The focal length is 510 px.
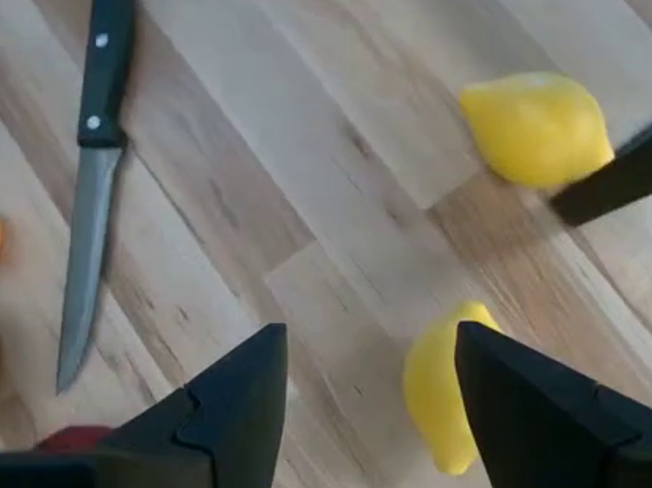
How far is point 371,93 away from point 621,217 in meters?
0.12

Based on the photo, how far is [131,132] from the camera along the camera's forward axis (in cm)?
24.0

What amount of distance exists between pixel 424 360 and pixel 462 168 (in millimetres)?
89

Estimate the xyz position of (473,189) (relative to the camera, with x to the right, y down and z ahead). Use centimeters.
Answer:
(6.5, -2.4, 22.4)

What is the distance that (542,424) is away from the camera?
7.1 cm

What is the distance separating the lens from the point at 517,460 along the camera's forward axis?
7.8 centimetres

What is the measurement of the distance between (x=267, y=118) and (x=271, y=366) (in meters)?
0.17

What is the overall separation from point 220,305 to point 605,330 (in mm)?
164

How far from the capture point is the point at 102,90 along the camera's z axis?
233 millimetres

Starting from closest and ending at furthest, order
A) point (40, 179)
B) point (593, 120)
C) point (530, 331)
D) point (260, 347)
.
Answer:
1. point (260, 347)
2. point (593, 120)
3. point (530, 331)
4. point (40, 179)

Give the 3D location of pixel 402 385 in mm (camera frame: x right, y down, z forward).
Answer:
(32, 59, 212)

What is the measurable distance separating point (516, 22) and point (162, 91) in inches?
6.61

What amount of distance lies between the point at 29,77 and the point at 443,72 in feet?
0.65

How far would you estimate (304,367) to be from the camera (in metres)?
0.22

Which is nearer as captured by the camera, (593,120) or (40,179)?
(593,120)

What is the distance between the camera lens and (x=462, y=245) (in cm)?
22.0

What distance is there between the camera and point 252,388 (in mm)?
74

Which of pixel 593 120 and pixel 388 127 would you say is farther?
pixel 388 127

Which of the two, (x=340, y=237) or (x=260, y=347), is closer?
(x=260, y=347)

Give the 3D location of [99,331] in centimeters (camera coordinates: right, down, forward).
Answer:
(-10.0, 3.9, 22.6)

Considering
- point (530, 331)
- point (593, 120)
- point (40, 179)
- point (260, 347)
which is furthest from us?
point (40, 179)

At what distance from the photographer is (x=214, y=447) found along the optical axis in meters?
0.06

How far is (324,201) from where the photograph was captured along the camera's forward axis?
22.8 centimetres
